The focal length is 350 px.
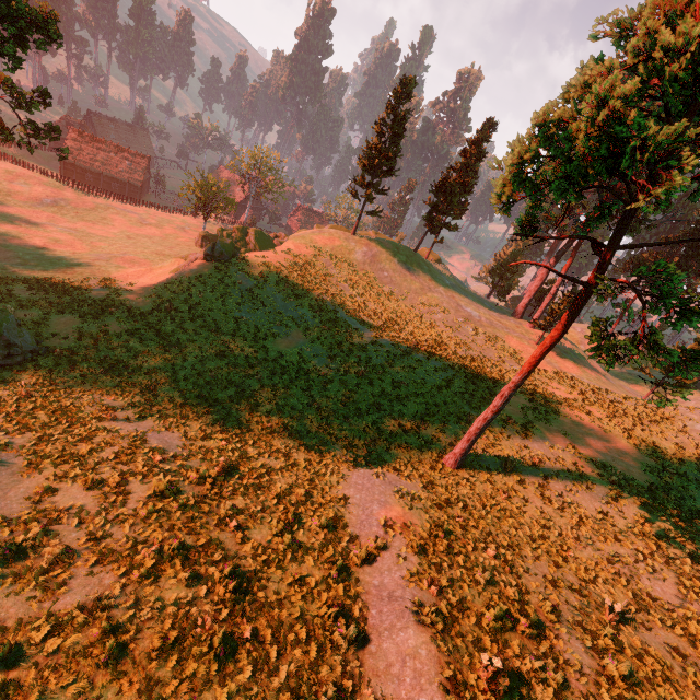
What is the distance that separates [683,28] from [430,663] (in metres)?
15.2

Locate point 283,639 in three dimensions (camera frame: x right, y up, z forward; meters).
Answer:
(-1.51, -6.62, 8.01)

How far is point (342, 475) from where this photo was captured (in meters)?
15.4

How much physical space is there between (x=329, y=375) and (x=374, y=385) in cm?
300

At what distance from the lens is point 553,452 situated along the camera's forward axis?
19.6 m

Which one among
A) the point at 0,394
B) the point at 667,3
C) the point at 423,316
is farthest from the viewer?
the point at 423,316

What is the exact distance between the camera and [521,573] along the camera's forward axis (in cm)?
1208

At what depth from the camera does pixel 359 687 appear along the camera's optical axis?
7.66 m

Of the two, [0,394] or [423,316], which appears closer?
[0,394]

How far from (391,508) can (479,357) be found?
22.2 metres

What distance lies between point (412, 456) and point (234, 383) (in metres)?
11.3

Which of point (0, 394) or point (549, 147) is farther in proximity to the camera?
point (0, 394)

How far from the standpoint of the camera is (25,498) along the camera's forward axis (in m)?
10.6

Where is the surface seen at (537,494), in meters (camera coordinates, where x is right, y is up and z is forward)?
(8.87, -6.85, 16.55)

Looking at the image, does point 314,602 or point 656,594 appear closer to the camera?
point 314,602

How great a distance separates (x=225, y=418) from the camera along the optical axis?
18062 mm

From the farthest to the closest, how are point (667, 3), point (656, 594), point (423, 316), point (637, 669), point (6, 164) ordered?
point (6, 164) > point (423, 316) > point (656, 594) > point (637, 669) > point (667, 3)

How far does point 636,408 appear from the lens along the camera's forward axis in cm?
2766

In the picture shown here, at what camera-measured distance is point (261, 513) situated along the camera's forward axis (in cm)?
1220

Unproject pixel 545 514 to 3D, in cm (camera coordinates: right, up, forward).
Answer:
(870, -733, 1559)

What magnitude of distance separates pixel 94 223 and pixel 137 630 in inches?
2256

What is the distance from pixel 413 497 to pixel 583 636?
20.8ft

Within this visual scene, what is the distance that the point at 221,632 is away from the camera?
7445mm
